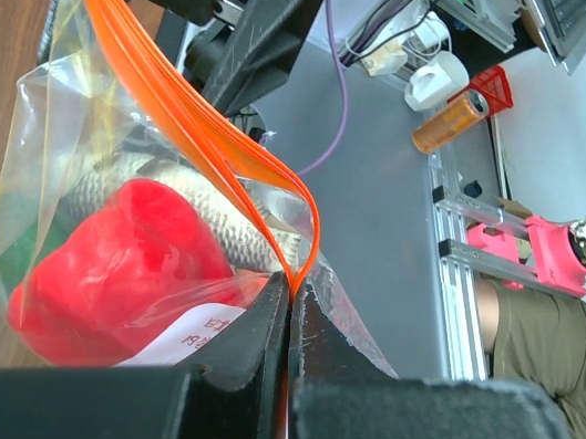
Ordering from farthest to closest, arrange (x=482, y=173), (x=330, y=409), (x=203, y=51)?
(x=482, y=173), (x=203, y=51), (x=330, y=409)

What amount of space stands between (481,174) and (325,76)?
2.06 m

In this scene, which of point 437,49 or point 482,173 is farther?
point 482,173

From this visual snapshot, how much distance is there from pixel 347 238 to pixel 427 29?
2.039 feet

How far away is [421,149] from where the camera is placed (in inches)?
33.51

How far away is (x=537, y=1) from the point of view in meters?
0.51

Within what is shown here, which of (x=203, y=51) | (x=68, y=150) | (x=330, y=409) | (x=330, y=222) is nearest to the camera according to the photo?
(x=330, y=409)

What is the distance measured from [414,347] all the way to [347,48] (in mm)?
558

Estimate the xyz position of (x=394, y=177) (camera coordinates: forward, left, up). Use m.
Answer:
(0.785, -0.188, 0.078)

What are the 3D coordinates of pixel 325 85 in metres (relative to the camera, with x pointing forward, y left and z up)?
(0.780, -0.059, 0.245)

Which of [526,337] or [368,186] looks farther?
[526,337]

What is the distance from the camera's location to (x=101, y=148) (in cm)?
16.4

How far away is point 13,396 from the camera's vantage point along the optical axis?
0.04 m

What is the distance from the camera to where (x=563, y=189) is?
2280 millimetres

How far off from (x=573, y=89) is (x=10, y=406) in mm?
2959

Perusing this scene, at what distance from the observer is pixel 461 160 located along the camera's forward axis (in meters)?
2.48

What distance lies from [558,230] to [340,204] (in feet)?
1.72

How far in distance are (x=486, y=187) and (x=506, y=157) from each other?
0.33 m

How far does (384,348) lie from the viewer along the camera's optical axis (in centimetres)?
62.3

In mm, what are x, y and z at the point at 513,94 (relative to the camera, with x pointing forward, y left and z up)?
(2755, -1465, 832)

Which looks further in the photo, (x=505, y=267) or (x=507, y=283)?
(x=507, y=283)

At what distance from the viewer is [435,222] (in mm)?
796

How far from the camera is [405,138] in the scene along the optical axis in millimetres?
849
